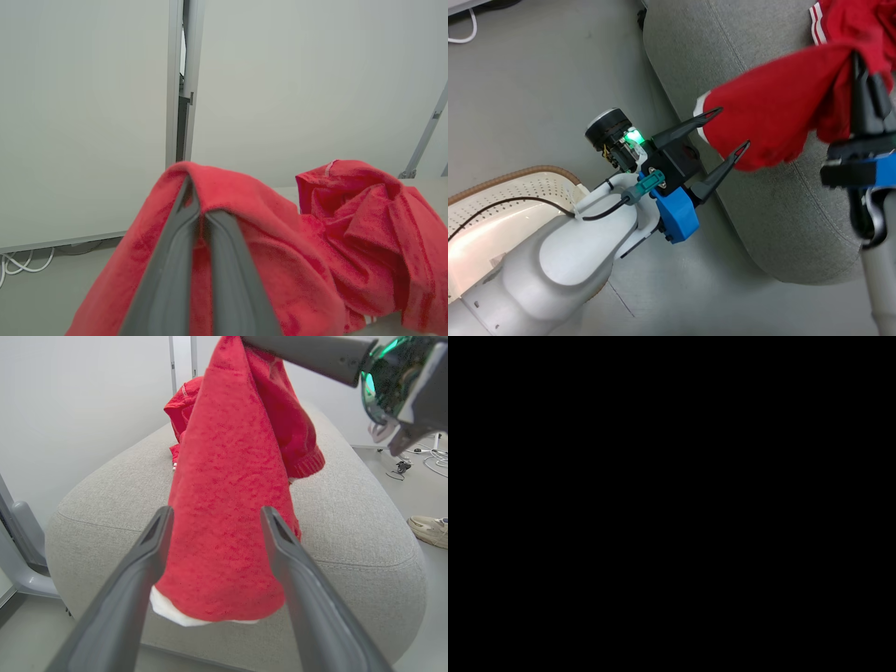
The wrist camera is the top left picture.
What is the depth value of the point at (232, 38)? Roughly is fine.

Close to 57 centimeters.

Which is nearest the camera out of the point at (109, 187) and the point at (376, 279)?

It looks like the point at (376, 279) is nearer.

If you measured from the camera, would the point at (288, 133) or the point at (69, 128) be closer?

The point at (69, 128) is closer.

What is the distance between the camera and the point at (292, 24)? Roughly is fine.

Looks like 61 centimeters.

What's the camera's distance to the point at (50, 89)? Roughly is fine.

It's about 45 centimeters away.

